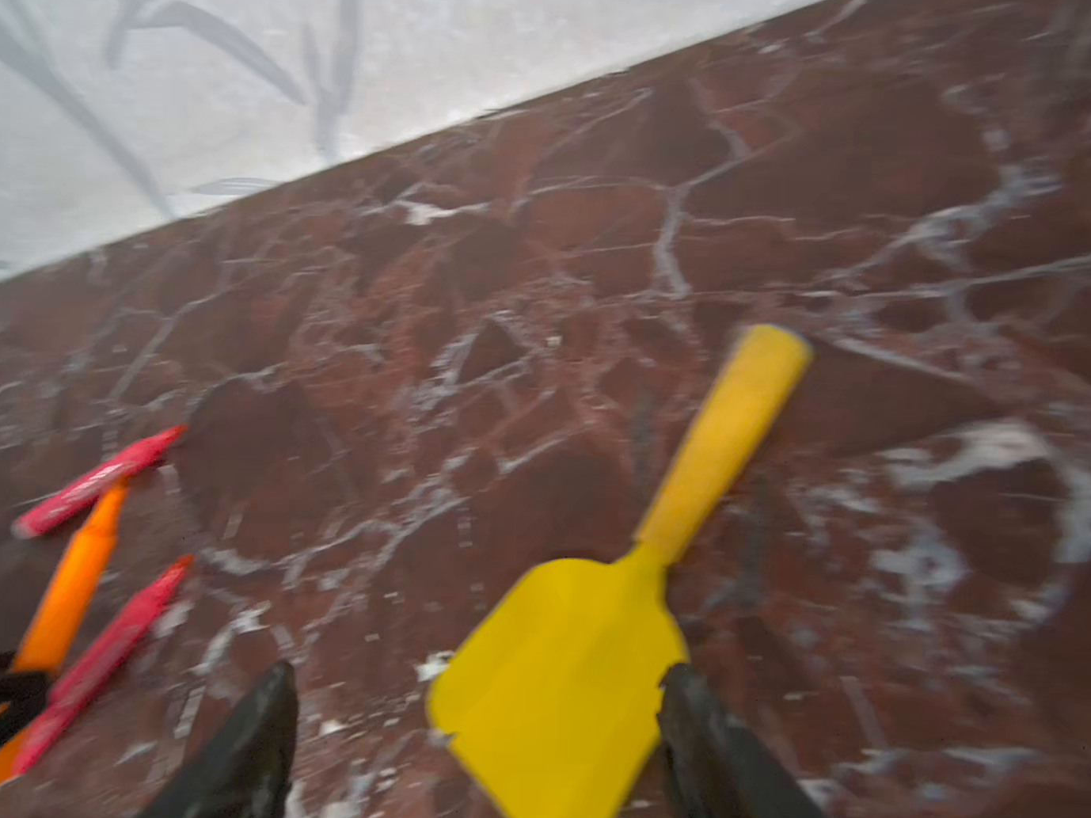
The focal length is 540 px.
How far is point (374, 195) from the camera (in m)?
0.440
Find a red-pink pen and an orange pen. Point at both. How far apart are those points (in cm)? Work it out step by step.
Red-pink pen: pixel (140, 454), depth: about 35.3 cm
Orange pen: pixel (66, 600), depth: about 22.8 cm
Offset in the image plane: about 6.2 cm
Depth offset = 35.3 - 22.8 = 12.5 cm
Distance = sqrt(offset in the image plane^2 + depth offset^2) = sqrt(6.2^2 + 12.5^2) = 14.0 cm
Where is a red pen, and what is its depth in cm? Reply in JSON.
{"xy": [88, 676], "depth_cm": 27.4}
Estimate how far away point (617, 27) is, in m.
0.432
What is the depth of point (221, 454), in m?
0.343
